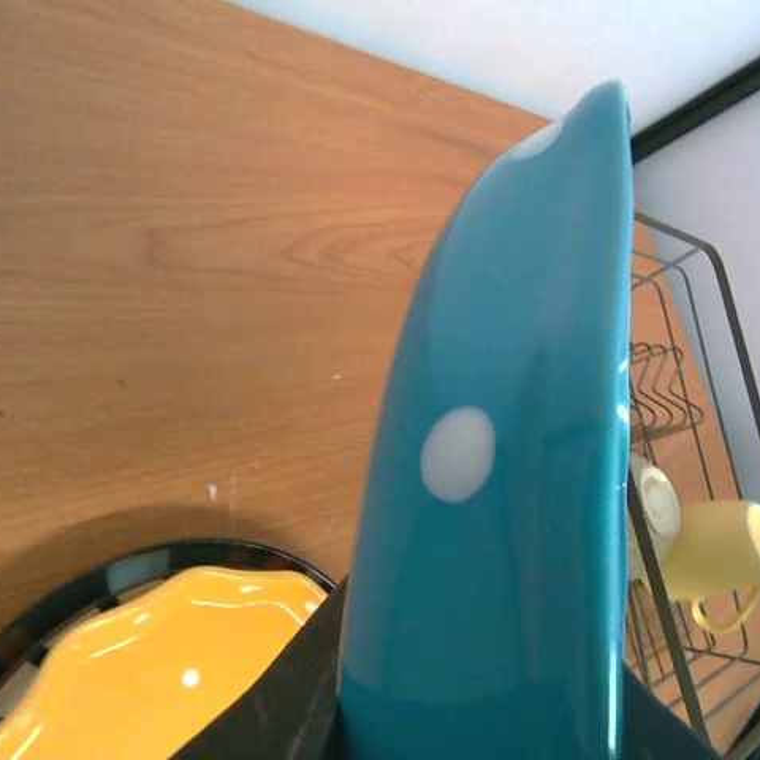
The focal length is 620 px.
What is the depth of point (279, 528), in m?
0.351
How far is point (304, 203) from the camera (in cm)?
43.6
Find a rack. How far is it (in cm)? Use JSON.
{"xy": [710, 661], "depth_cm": 62.0}
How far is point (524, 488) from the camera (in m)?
0.061
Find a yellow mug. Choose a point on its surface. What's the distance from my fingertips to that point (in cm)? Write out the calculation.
Where the fingertips would meet: at (448, 608), depth ≈ 9.5 cm
Yellow mug: at (727, 545), depth ≈ 48.9 cm
Forward = object depth - fingertip depth = 48.9 - 9.5 = 39.4 cm
Right of the fingertips ≈ 22.7 cm
Down from the fingertips ≈ 9.5 cm
Straight-line distance = √(forward² + right² + down²) = √(39.4² + 22.7² + 9.5²) = 46.5 cm
